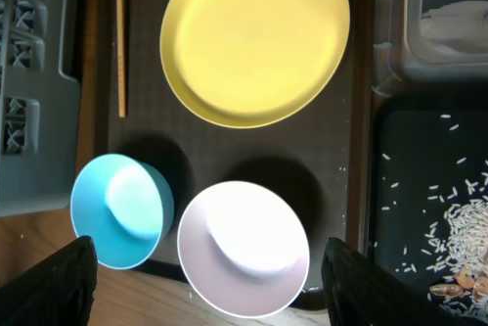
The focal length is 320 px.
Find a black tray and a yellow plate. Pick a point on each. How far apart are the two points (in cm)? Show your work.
Black tray: pixel (289, 155), depth ≈ 30.7 cm
Yellow plate: pixel (254, 31), depth ≈ 31.9 cm
Offset across the image ≈ 12.8 cm
Depth offset = 31.9 − 30.7 = 1.2 cm
Straight-line distance = √(offset across the image² + depth offset²) = √(12.8² + 1.2²) = 12.9 cm
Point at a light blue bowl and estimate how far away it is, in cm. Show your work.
Position in the image: (122, 199)
Edge pixels: (82, 170), (156, 245)
Span in the image = √((156 − 82)² + (245 − 170)²) = 105 px
Real span ≈ 11.6 cm
Depth = focal length × real span ÷ span in the image = 320 × 11.6 ÷ 105 = 35.4 cm
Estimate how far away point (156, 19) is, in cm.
36.6
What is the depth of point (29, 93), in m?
0.352
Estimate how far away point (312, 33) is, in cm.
29.7
